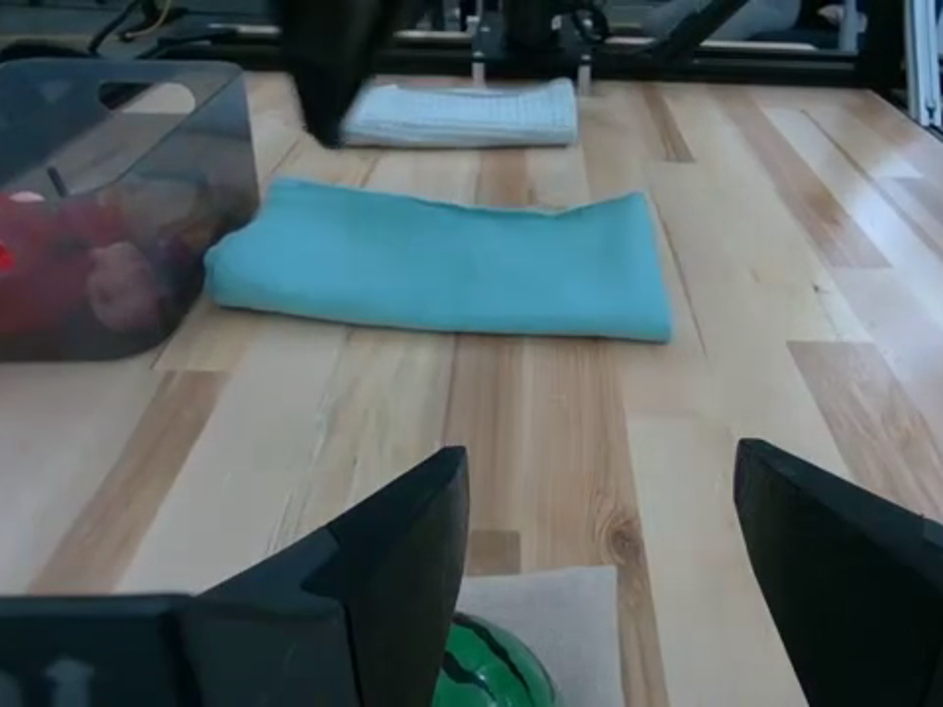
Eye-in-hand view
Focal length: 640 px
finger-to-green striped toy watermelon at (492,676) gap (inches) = 1.9
